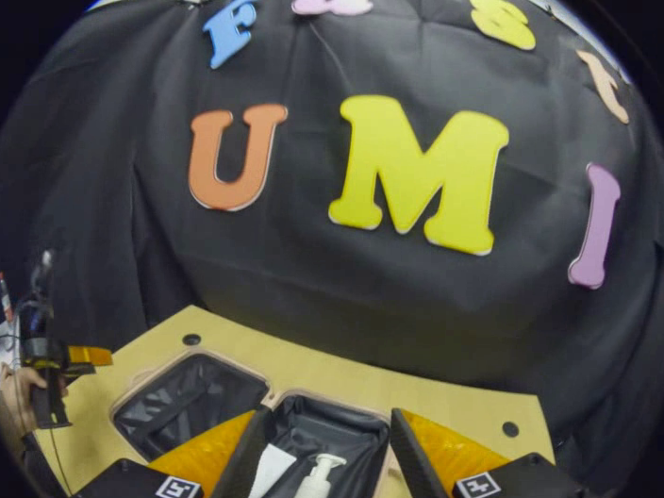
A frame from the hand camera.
the depth at pixel (180, 87)? Tell me briefly.
=> Close to 21.5 inches.
Distance between pixel (521, 340) and pixel (328, 114) please
Tell me briefly.
=> Approximately 27.7 inches.
Can you tell how far pixel (512, 183) is from the camera? Tell me briefly.
=> Pixel (512, 183) sits about 21.7 inches away.
How much distance separates the camera from pixel (352, 325)? Tell me briefly.
=> About 26.7 inches from the camera.
Estimate the distance from the camera to pixel (293, 135). Tell me briefly.
=> Maybe 23.0 inches.
How far do you reckon pixel (352, 325) is from pixel (389, 191)? Tell me briefly.
=> Best guess: 13.4 inches.
Looking at this photo, what's the depth of pixel (389, 191)? Tell me briefly.
=> 23.3 inches, roughly.
